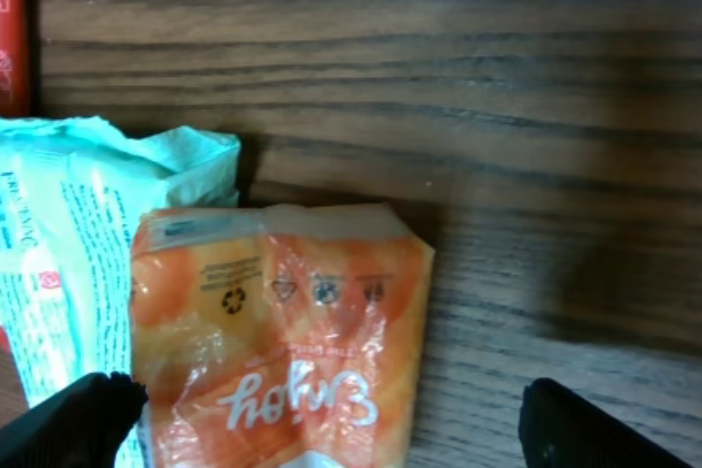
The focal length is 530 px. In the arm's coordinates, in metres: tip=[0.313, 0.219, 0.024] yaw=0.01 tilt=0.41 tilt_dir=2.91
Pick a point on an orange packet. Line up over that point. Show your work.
Orange packet: pixel (283, 359)
Spot straight below the gripper: (328, 395)
Error right in the image ≈ -0.009 m
Error up in the image ≈ 0.006 m
Image right, in the arm's axes = (cos(yaw), sin(yaw)) = (cos(0.01), sin(0.01)) = (1.000, 0.010)
Image up, in the arm's axes = (-sin(yaw), cos(yaw)) = (-0.010, 1.000)
Move = error right × image right + error up × image up = -0.009 × (1.000, 0.010) + 0.006 × (-0.010, 1.000) = (-0.009, 0.006) m
Target = tip + move = (0.313, 0.219) + (-0.009, 0.006) = (0.304, 0.225) m
Length of the move = √((-0.009)² + 0.006²) = 0.011 m
Lined up before moving (within 0.02 m)? 0.011 < 0.02, so yes
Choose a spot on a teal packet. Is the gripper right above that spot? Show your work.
Teal packet: pixel (54, 229)
Spot straight below the gripper: (328, 395)
Error right in the image ≈ -0.073 m
Error up in the image ≈ 0.020 m
Image right, in the arm's axes = (cos(yaw), sin(yaw)) = (cos(0.01), sin(0.01)) = (1.000, 0.010)
Image up, in the arm's axes = (-sin(yaw), cos(yaw)) = (-0.010, 1.000)
Move = error right × image right + error up × image up = -0.073 × (1.000, 0.010) + 0.020 × (-0.010, 1.000) = (-0.073, 0.019) m
Target = tip + move = (0.313, 0.219) + (-0.073, 0.019) = (0.240, 0.238) m
Length of the move = √((-0.073)² + 0.019²) = 0.075 m
Lined up (within 0.02 m)? 0.075 ≥ 0.02, so no
